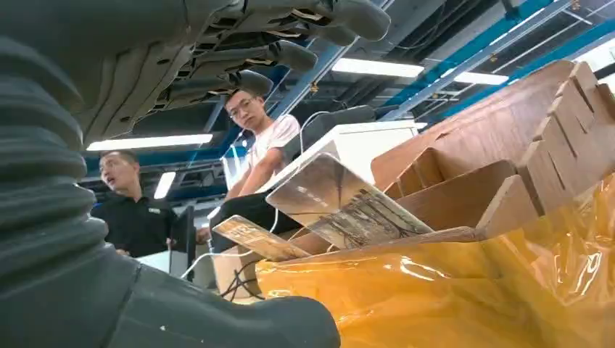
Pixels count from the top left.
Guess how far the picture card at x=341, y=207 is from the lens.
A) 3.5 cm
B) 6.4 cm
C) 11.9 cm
C
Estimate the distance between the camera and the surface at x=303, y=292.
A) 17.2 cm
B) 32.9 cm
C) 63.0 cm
A
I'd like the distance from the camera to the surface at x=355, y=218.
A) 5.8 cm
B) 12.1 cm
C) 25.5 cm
B
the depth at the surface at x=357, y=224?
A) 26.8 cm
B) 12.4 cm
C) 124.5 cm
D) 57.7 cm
B
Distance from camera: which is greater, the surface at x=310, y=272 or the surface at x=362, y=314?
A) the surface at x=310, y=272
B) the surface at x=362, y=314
A
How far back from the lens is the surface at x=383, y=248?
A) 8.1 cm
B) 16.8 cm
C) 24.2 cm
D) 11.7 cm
D
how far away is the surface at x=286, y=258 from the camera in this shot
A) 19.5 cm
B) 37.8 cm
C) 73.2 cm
A
